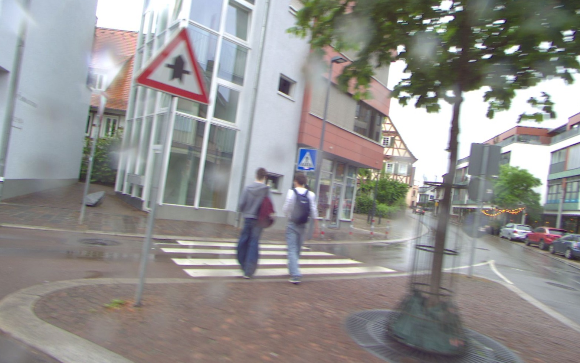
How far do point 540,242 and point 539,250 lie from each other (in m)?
1.59

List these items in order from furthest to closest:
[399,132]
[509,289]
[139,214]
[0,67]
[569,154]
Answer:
[399,132] > [569,154] > [139,214] > [0,67] > [509,289]

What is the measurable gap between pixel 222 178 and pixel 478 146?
31.5ft

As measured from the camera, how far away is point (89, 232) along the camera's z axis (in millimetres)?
8476

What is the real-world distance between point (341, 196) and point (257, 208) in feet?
42.7

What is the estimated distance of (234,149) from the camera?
44.8ft

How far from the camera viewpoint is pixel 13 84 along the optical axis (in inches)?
407

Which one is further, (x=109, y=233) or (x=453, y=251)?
(x=109, y=233)

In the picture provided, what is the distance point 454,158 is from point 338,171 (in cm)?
1423

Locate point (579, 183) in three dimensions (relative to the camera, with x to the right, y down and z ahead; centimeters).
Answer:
(2517, 14, 3093)

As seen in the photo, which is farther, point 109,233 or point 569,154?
point 569,154

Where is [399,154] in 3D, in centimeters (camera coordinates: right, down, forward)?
(1264, -303, 4198)

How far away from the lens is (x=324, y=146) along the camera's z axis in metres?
15.6

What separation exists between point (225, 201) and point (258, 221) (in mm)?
8169

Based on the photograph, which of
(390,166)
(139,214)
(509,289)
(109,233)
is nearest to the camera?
(509,289)

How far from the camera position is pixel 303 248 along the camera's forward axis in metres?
6.33

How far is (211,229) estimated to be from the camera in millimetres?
11628

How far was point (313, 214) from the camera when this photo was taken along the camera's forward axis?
6.18 meters

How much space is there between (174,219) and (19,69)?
5873mm

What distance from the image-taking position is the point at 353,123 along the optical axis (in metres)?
17.5

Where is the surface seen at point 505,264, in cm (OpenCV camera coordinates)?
(785, 291, 1299)

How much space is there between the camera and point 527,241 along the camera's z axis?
26.8m
